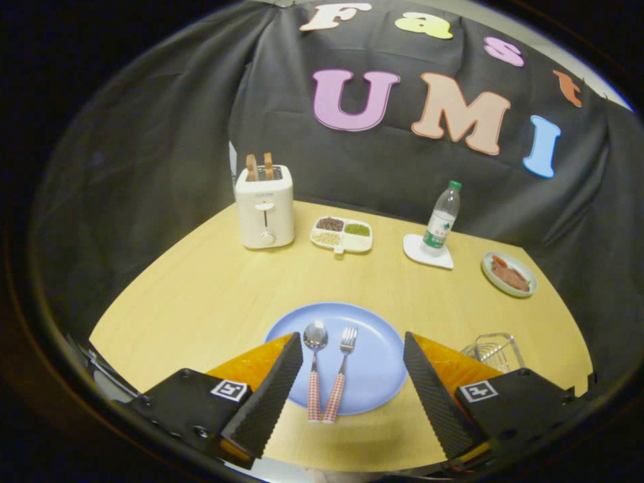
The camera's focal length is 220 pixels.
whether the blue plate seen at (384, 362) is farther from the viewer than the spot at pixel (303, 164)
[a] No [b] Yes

[a]

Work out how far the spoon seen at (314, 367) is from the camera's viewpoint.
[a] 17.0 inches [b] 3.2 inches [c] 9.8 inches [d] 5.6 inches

[c]

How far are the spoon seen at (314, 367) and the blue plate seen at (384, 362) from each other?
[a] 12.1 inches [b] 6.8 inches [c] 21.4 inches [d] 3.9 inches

[d]

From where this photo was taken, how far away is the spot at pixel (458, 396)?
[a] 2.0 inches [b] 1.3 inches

[a]

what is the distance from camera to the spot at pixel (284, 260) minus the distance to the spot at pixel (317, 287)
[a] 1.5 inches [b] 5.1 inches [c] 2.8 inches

[c]

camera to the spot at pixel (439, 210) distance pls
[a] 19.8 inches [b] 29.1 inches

[a]

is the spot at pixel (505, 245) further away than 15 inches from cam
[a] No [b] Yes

[b]

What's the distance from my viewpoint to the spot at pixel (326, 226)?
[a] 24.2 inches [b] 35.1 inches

[a]

